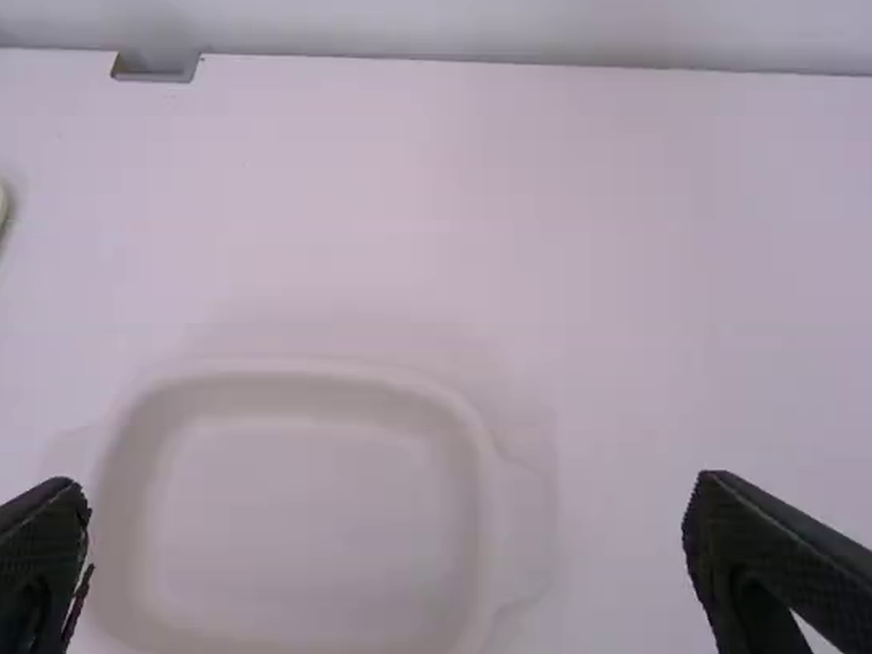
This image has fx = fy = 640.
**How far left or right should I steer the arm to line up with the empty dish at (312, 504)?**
Left: 39 mm

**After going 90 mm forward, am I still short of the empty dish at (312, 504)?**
Yes

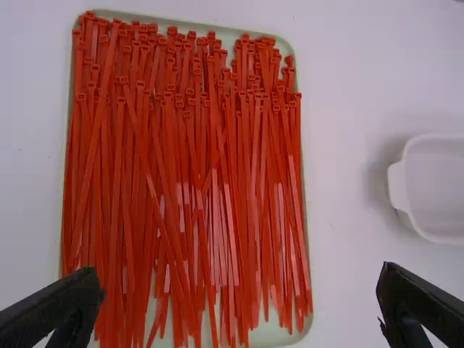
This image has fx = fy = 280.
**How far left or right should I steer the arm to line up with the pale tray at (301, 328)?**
Right: 73 mm

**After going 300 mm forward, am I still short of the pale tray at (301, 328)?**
No

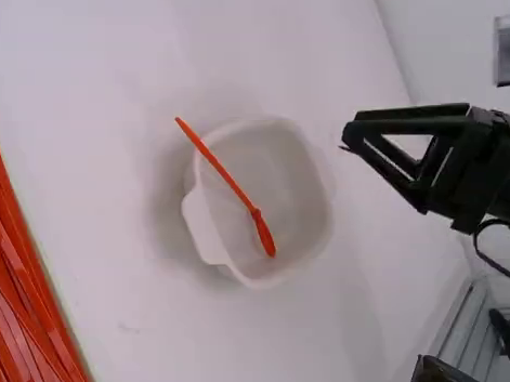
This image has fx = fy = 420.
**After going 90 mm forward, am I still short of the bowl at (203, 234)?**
Yes

